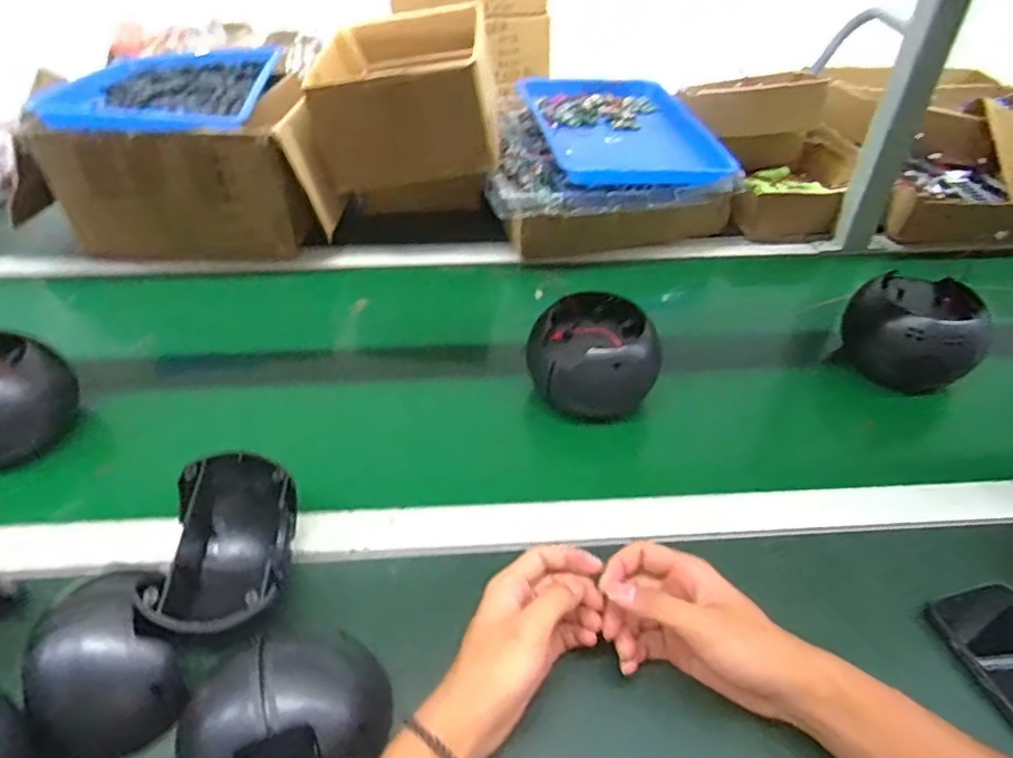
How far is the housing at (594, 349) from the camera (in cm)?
63.6
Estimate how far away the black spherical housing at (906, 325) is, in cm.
67.4
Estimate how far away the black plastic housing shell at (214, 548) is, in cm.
46.0
